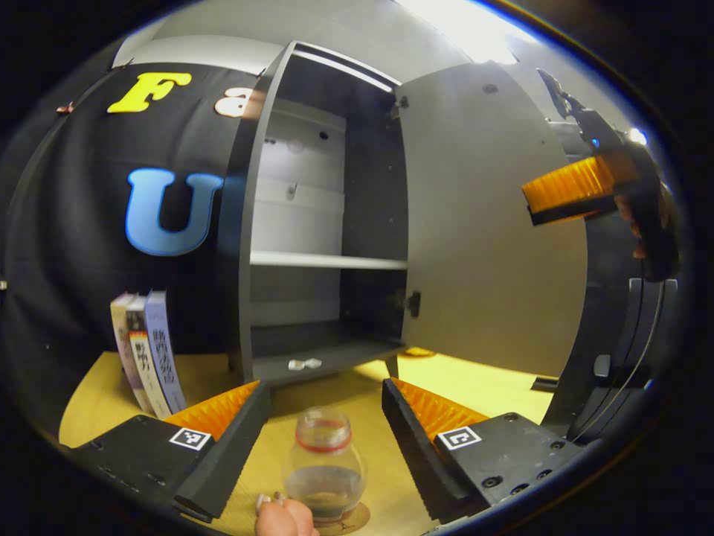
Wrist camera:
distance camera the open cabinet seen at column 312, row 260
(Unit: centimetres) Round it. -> 34 centimetres
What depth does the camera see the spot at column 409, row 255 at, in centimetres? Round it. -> 51 centimetres
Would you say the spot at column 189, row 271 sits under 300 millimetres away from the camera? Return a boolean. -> false
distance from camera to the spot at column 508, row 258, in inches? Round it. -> 13 inches
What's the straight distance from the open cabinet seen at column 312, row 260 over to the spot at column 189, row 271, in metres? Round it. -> 0.46 metres
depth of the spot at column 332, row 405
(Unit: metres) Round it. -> 0.41 metres
